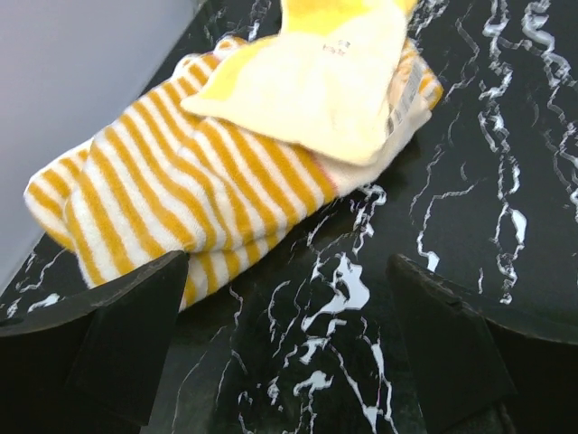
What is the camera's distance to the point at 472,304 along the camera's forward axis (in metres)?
0.094

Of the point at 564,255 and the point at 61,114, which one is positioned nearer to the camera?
the point at 564,255

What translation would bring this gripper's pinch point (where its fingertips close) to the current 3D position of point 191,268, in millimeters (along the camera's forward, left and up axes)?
(54, 55, -9)

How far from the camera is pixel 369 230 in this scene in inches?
10.00

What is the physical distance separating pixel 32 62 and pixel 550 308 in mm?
414

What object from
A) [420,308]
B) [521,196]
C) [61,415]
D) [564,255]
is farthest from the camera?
[521,196]

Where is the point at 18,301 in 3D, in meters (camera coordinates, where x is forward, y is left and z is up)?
(0.245, 0.192, -0.057)

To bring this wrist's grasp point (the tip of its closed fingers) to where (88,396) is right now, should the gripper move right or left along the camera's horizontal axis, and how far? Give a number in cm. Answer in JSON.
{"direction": "left", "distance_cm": 4.4}

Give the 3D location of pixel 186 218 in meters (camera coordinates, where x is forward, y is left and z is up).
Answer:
(0.197, 0.058, 0.001)

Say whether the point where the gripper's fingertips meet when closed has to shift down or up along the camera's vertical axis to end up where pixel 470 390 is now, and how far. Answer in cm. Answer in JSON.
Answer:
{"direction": "down", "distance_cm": 2.1}

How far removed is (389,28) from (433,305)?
287 mm

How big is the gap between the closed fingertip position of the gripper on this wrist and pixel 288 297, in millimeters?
89

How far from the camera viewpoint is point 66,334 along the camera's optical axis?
0.232ft

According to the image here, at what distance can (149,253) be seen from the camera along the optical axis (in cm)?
18.8

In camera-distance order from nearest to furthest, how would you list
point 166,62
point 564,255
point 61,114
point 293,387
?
point 293,387 → point 564,255 → point 61,114 → point 166,62

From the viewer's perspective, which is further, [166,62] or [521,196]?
[166,62]

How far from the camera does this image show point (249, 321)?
0.227 m

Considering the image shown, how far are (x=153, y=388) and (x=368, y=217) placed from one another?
0.608 ft

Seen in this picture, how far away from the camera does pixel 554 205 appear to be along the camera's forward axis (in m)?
0.253

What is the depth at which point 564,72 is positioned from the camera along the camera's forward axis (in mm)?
323

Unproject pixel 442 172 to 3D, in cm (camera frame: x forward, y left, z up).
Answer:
(27.6, -11.9, 3.8)

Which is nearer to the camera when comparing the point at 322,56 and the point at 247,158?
the point at 247,158

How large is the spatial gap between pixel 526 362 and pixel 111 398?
0.095 m

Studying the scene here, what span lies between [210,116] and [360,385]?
0.211 metres

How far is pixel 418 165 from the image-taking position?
281 millimetres

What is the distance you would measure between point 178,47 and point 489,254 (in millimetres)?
373

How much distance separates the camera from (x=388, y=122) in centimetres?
23.5
